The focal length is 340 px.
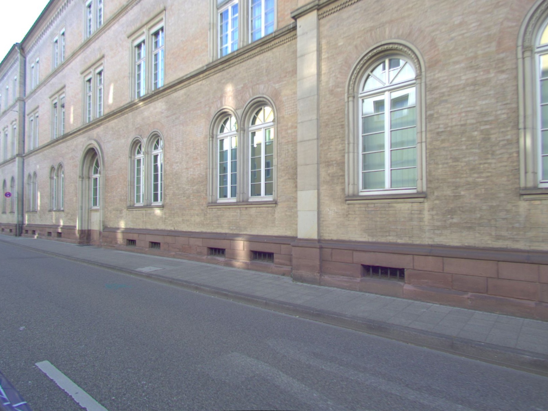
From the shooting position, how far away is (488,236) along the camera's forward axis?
17.6 feet

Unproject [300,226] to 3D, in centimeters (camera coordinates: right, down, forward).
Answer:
(62, 49, 810)

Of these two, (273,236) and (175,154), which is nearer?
(273,236)

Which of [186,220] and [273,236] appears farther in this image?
[186,220]

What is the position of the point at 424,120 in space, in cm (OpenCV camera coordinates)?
(260, -143, 599)

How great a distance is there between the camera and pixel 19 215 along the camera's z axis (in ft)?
81.9

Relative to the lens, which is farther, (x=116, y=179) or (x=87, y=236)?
(x=87, y=236)

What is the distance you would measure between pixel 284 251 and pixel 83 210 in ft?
44.8

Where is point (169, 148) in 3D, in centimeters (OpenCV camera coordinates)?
(-368, -194, 1189)

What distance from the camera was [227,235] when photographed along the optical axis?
977 cm

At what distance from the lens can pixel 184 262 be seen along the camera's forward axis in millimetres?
10748

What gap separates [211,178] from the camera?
10334 mm

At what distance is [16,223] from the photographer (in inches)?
977

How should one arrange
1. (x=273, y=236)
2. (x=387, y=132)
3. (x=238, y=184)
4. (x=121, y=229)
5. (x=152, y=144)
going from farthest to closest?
(x=121, y=229)
(x=152, y=144)
(x=238, y=184)
(x=273, y=236)
(x=387, y=132)

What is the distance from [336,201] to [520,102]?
3.35 metres

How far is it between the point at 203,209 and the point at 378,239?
5.79 m

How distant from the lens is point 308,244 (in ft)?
24.2

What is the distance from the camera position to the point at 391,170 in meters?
6.61

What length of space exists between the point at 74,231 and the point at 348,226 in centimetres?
1606

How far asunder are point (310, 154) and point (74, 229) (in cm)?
1531

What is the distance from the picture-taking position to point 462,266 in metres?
5.54

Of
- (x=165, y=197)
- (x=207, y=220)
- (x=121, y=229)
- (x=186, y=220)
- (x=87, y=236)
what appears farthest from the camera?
(x=87, y=236)

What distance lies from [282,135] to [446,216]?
4229mm
